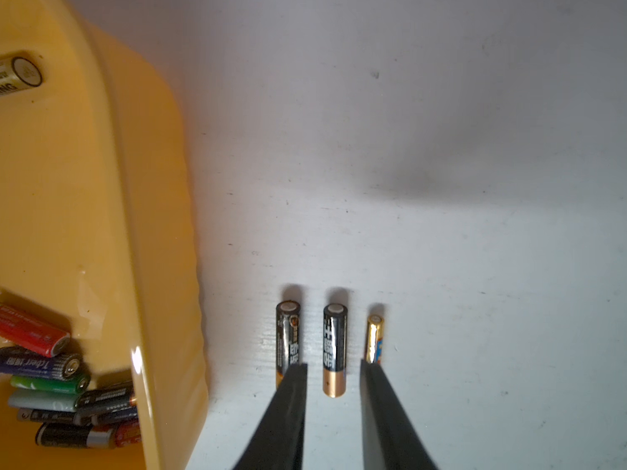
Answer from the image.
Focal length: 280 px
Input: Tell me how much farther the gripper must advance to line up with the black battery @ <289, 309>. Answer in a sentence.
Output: The approach depth from the fingertips to the black battery @ <289, 309> is about 2.2 inches.
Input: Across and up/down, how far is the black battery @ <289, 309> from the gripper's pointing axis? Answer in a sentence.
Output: To line the gripper up with the black battery @ <289, 309> in its own frame, it should move 0.9 inches left and 0.9 inches down.
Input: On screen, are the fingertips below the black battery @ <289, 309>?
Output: Yes.
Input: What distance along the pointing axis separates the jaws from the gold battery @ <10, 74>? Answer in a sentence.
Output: Looking down the gripper's axis, the fingertips are behind the gold battery @ <10, 74> by 3.3 inches.
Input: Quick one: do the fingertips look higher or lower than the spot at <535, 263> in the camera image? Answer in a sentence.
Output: In the camera image, the fingertips appear lower than the spot at <535, 263>.
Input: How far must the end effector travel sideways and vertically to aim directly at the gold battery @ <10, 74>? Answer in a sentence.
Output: For the TCP to aim directly at the gold battery @ <10, 74>, the required in-plane correction is 6.0 inches left and 3.4 inches up.
